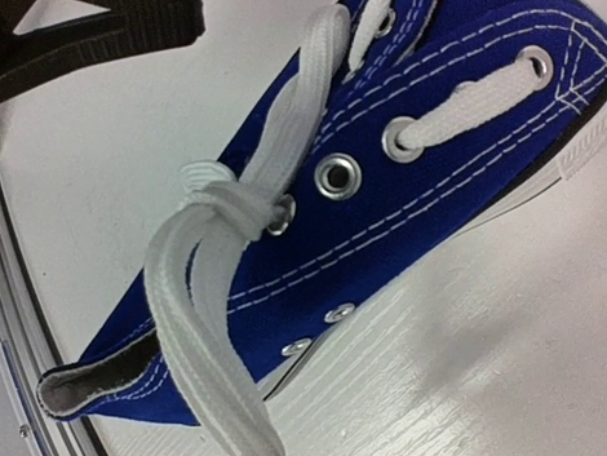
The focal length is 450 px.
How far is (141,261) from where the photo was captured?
0.733ft

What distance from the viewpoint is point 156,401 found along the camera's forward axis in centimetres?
12.2

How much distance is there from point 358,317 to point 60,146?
0.858 feet

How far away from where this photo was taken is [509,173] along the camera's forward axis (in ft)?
0.314

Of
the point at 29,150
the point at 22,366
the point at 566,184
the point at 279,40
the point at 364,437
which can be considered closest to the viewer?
the point at 566,184

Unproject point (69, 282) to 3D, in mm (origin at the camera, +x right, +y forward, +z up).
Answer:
(-159, 272, -36)

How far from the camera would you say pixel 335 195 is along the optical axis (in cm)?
9.3

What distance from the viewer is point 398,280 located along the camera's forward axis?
0.475ft

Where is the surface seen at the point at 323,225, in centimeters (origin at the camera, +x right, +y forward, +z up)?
(0.4, 9.5, 0.1)

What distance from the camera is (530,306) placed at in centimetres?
12.0

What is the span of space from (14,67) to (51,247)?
23.4 cm

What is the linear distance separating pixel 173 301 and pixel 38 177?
1.017 ft

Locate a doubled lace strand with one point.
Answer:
(209, 354)

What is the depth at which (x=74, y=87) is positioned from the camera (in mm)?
289

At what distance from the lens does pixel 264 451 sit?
0.080m

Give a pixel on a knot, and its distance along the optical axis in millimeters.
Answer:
(229,199), 91 millimeters

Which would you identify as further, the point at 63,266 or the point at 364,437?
the point at 63,266

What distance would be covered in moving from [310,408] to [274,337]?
0.063m

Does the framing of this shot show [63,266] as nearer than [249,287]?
No
